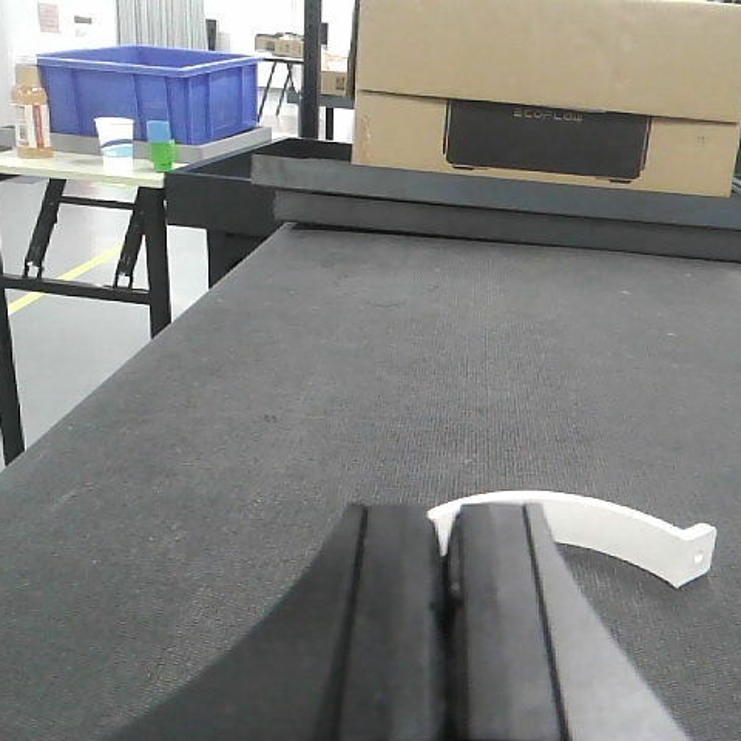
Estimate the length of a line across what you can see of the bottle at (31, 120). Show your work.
Real size ≈ 17.2 cm
Edges: (25, 61), (35, 157)
Size in the image = √((35 - 25)² + (157 - 61)²) = 97 px
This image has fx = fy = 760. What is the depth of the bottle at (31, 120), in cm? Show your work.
Distance = focal length × real size / size in the image = 760 × 17.2 / 97 = 134.8 cm
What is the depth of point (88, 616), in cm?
31.6
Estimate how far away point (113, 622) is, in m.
0.314
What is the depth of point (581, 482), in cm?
43.9
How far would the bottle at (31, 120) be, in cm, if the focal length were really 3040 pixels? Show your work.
Distance = focal length × real size / size in the image = 3040 × 17.2 / 97 = 539.1 cm
